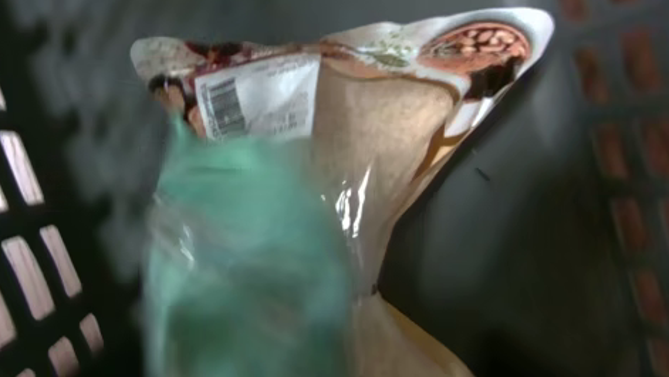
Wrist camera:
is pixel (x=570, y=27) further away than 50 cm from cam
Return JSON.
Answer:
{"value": false}
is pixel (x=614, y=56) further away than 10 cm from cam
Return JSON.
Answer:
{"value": true}
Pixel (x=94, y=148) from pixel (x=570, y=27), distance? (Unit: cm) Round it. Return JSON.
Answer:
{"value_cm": 22}
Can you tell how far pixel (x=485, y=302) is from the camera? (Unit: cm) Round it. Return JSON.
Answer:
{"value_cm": 23}
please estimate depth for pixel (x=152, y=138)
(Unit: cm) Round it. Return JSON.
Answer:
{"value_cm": 19}
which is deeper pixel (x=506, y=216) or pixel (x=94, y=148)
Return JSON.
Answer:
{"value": "pixel (x=506, y=216)"}
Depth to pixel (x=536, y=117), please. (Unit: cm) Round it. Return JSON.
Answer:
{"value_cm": 23}
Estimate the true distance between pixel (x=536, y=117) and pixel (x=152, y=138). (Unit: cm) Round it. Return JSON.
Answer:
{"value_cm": 18}
